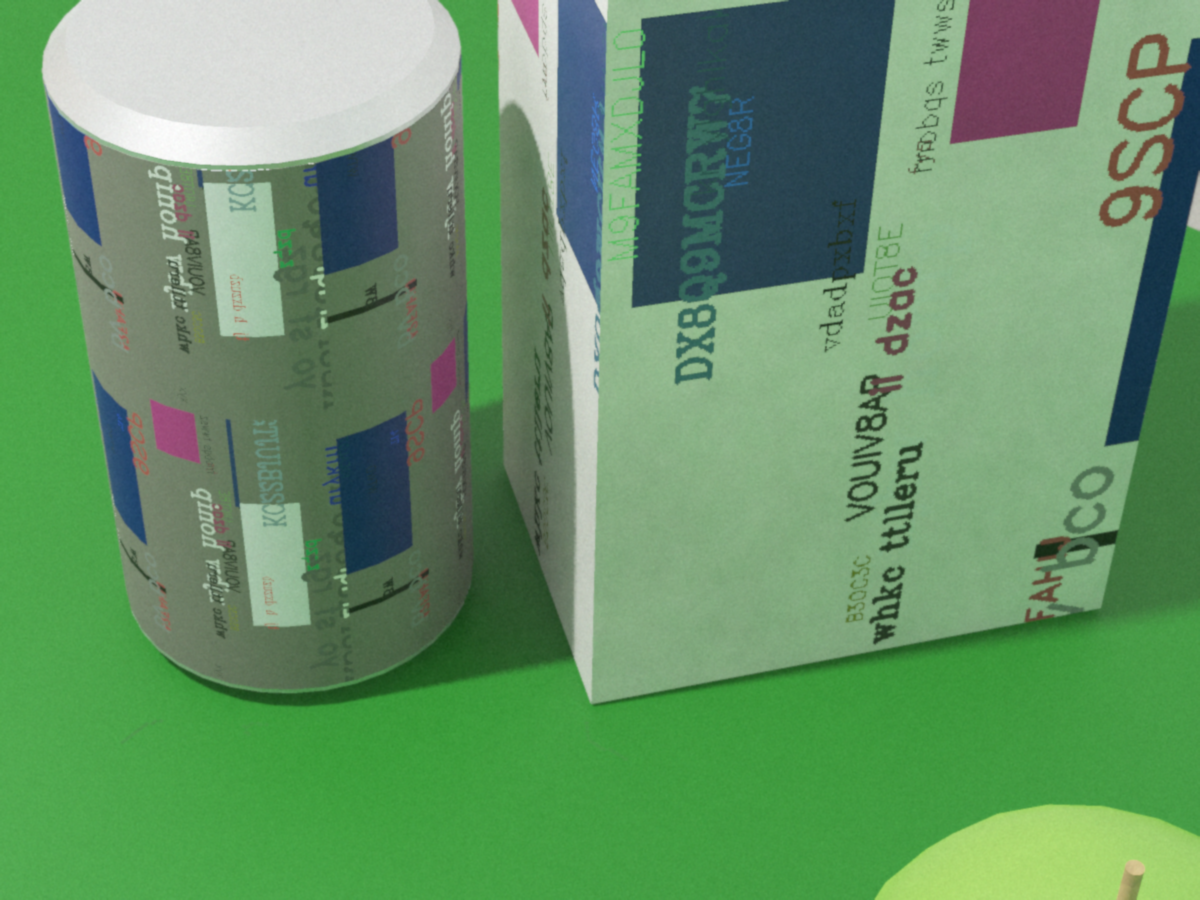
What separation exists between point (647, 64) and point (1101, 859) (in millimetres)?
129

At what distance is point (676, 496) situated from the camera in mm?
390

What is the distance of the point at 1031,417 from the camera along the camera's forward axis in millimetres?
400

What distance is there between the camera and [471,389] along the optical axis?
0.487 metres

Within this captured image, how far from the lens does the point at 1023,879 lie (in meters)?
0.306

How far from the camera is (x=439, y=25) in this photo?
36.5cm

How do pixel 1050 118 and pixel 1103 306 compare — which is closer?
pixel 1050 118

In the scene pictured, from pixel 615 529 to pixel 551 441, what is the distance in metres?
0.030

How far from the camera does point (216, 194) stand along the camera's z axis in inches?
13.51

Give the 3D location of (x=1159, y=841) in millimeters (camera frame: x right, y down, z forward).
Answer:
(77, 54, 314)

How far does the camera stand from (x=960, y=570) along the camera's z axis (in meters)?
0.421

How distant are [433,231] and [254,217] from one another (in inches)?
1.33

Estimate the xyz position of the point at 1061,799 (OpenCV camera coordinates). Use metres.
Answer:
(0.081, 0.062, 0.404)

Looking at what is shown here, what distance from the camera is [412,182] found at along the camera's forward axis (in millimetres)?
357

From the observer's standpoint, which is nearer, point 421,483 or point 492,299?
point 421,483

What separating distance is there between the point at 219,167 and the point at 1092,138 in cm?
13.7
